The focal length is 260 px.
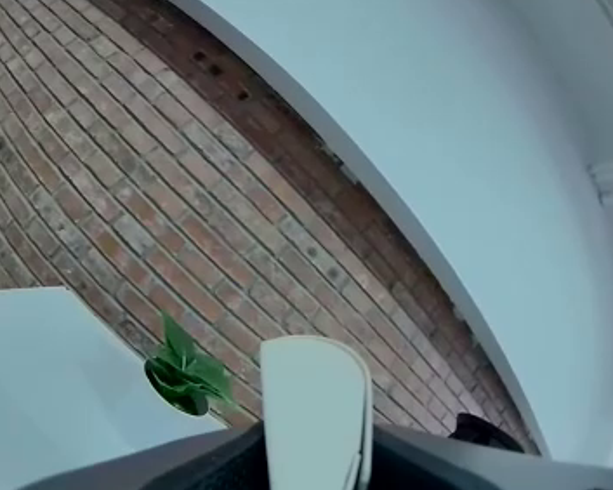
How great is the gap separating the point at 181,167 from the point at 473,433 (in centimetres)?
99.1

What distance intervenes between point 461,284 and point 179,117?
2.984 feet

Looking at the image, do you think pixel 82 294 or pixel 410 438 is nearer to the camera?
pixel 410 438

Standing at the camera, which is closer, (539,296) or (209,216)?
(209,216)

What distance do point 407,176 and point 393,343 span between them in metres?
0.497

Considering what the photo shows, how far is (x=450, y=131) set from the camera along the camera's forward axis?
742 millimetres

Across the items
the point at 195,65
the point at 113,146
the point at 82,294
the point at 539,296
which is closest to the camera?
the point at 82,294

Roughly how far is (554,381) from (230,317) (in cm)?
149.0

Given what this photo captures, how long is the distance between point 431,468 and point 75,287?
2.564 ft

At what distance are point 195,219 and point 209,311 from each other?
233 mm

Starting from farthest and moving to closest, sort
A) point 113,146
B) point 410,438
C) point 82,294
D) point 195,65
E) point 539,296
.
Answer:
point 539,296 > point 195,65 > point 113,146 > point 82,294 > point 410,438

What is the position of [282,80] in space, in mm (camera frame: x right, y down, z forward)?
(-63, -422, 640)

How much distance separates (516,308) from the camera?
0.771m

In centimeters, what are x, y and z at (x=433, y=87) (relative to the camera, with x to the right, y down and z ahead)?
(38.7, -50.9, 74.3)

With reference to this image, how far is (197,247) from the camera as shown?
633 mm

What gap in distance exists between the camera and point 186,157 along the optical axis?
652 millimetres

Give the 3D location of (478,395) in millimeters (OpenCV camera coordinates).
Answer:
(726, 604, 855)

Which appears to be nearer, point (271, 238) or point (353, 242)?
point (271, 238)

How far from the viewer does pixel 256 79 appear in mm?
727

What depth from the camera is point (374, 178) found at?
67.7cm

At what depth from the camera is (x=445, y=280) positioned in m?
0.742

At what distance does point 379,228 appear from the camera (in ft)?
2.557

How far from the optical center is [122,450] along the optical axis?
0.223 metres
